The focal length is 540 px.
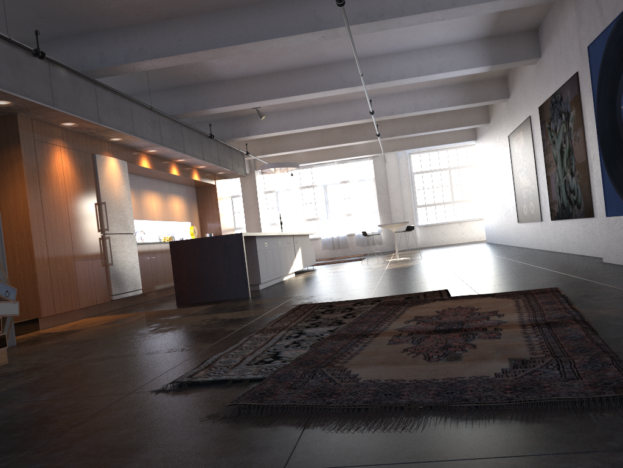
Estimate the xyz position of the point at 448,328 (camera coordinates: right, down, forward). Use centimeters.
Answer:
(74, 54, 349)

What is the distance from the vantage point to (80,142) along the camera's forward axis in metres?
7.98

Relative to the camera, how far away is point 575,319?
329cm

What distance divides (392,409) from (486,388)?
1.29 feet

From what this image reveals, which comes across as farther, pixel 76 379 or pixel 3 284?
pixel 3 284

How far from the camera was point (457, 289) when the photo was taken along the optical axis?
593 cm

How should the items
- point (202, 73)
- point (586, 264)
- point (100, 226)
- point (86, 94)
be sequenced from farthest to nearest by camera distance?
point (202, 73)
point (100, 226)
point (86, 94)
point (586, 264)

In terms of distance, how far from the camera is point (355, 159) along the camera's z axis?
21433 mm

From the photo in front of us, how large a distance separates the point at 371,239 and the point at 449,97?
923 centimetres

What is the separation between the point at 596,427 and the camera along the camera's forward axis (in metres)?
1.72

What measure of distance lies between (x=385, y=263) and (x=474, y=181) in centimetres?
982

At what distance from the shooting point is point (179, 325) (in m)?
5.63

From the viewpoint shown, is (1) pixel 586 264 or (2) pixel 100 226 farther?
(2) pixel 100 226

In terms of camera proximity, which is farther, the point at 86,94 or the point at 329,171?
the point at 329,171

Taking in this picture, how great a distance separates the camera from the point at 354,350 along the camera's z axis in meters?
3.22

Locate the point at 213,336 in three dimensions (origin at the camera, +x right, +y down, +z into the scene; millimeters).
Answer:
(-1029, 770, 4601)

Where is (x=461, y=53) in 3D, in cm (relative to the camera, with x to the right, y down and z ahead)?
(229, -345, 972)

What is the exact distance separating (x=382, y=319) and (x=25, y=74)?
5081 mm

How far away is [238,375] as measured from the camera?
2.95 metres

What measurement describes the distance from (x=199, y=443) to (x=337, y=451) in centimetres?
56

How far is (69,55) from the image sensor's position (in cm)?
761

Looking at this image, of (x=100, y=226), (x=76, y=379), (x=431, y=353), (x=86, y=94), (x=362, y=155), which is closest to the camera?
(x=431, y=353)

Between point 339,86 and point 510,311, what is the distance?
23.4 ft
